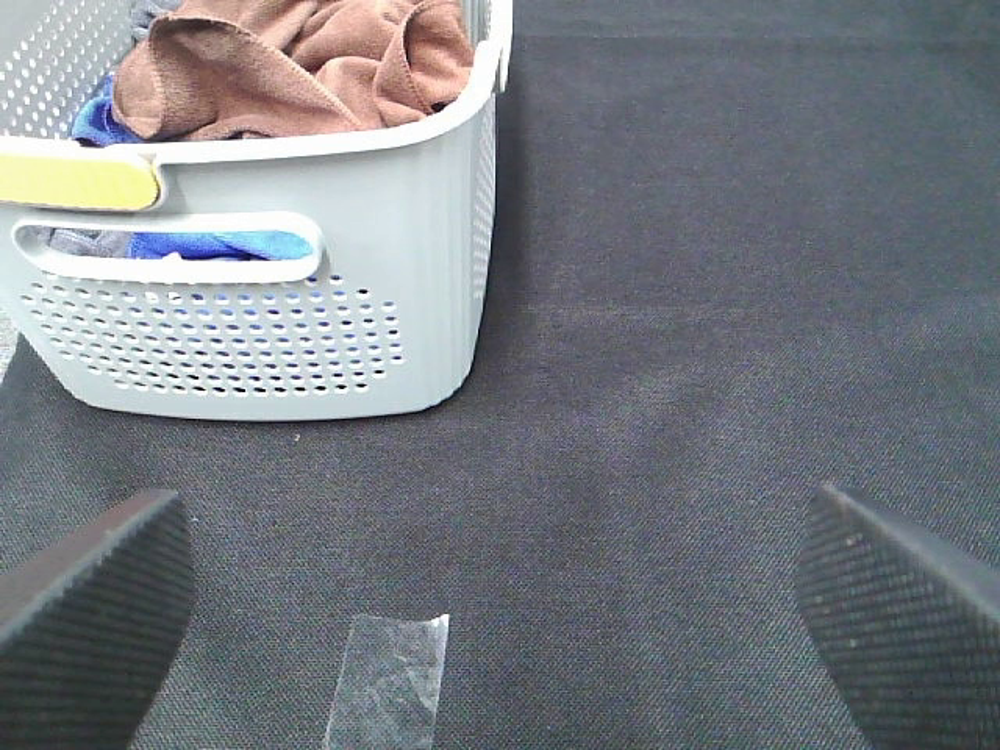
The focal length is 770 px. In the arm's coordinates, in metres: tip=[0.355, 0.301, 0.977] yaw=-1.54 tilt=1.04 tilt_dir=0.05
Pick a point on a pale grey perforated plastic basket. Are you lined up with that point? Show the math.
Pale grey perforated plastic basket: pixel (424, 235)
Going straight down, the gripper lands: below the picture
Gap right in the picture ≈ -0.031 m
Gap up in the picture ≈ 0.185 m
Picture right, in the arm's axes = (cos(yaw), sin(yaw)) = (cos(-1.54), sin(-1.54)) = (0.031, -1.000)
Picture up, in the arm's axes = (-sin(yaw), cos(yaw)) = (1.000, 0.031)
Move = gap right × picture right + gap up × picture up = -0.031 × (0.031, -1.000) + 0.185 × (1.000, 0.031) = (0.184, 0.037) m
Target = tip + move = (0.355, 0.301) + (0.184, 0.037) = (0.539, 0.338) m
Distance to move = √(0.184² + 0.037²) = 0.188 m
Lined up (within 0.02 m)? 0.188 ≥ 0.02, so no
